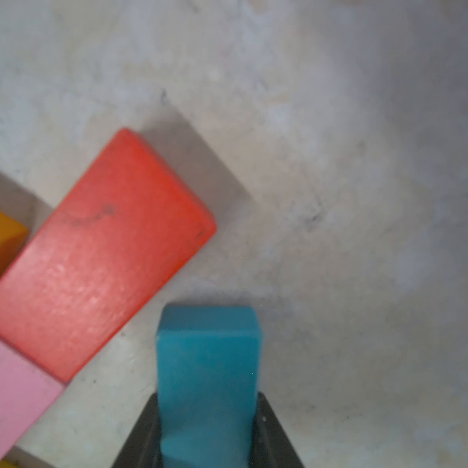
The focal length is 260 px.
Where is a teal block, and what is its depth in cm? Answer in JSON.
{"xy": [210, 338], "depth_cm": 7.0}
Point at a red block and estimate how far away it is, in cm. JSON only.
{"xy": [129, 225], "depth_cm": 5.9}
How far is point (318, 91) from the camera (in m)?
0.065
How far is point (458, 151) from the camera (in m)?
0.070
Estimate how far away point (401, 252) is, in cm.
7.8
